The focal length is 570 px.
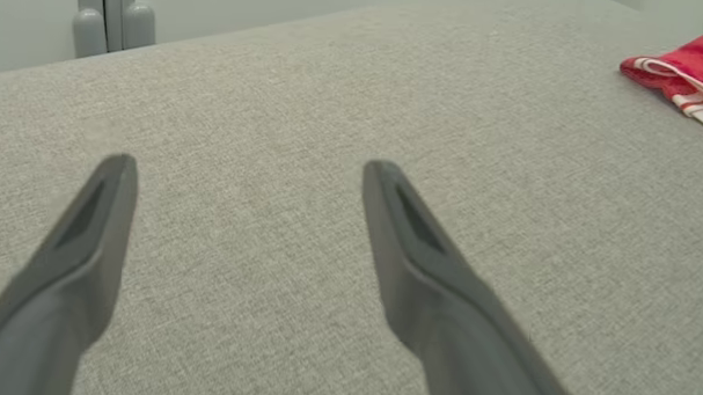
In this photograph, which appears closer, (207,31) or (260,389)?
(260,389)

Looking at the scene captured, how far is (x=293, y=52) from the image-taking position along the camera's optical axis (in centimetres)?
39.4

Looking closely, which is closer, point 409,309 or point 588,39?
point 409,309

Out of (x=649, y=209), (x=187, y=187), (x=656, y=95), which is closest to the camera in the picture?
(x=187, y=187)

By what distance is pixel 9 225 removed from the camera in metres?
0.218

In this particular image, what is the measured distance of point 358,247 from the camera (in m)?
0.256

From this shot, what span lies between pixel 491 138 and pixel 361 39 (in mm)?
138

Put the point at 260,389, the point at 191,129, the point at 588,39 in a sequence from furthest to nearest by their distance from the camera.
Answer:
the point at 588,39
the point at 191,129
the point at 260,389

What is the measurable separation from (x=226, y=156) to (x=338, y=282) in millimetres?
89

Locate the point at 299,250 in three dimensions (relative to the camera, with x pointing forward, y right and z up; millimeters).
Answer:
(245, -22, -23)

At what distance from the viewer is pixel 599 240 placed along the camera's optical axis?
29.9 cm

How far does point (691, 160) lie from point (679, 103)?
62 millimetres

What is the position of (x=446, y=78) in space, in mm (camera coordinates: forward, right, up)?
(393, 62, 81)

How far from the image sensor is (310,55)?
394 mm

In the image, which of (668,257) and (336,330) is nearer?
(336,330)

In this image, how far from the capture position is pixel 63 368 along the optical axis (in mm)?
68

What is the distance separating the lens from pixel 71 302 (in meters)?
0.071

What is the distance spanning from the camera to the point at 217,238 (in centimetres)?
24.0

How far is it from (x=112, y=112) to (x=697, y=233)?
1.025 feet

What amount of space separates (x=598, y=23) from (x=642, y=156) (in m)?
0.228

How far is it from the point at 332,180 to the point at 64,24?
0.523 meters

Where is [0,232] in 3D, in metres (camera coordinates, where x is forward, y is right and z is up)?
(0.214, -0.145, -0.016)

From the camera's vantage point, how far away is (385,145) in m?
0.316
